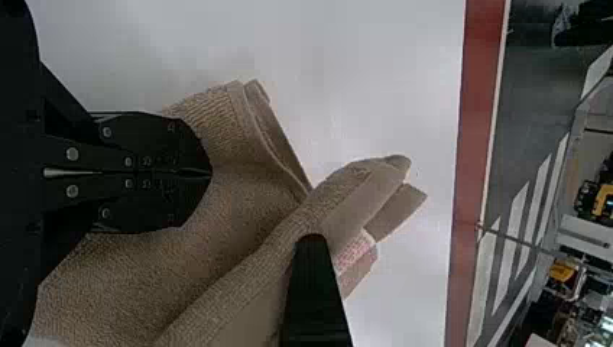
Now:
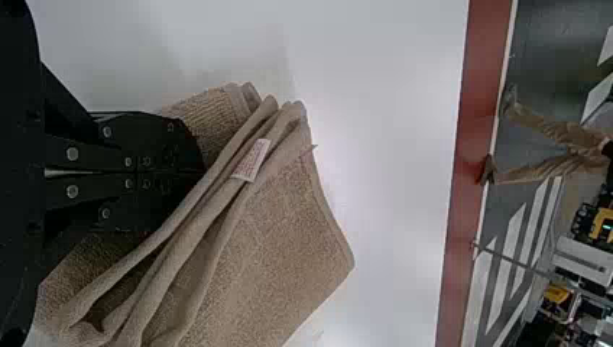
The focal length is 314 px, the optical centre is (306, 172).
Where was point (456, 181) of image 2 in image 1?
[459, 165]
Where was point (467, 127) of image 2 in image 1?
[468, 107]
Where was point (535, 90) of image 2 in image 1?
[535, 66]
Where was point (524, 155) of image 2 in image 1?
[525, 134]
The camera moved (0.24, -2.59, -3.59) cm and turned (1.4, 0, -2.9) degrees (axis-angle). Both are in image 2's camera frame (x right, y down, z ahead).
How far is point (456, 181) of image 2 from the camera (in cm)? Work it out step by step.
Same point in image 1: (459, 165)
Lens distortion: small
Without the rotation = (459, 165) rotated by (-1.4, 0, 2.9) degrees = (459, 180)
Shift in x = 459 - 456 = 3 px, too small to triangulate
Depth by eye ~ 252.7 cm
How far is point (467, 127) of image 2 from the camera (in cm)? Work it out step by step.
Same point in image 1: (468, 107)
Lens distortion: small
Without the rotation = (468, 107) rotated by (-1.4, 0, 2.9) degrees = (470, 123)
Shift in y = 123 - 127 = -4 px, too small to triangulate
Depth by eye ~ 237.9 cm
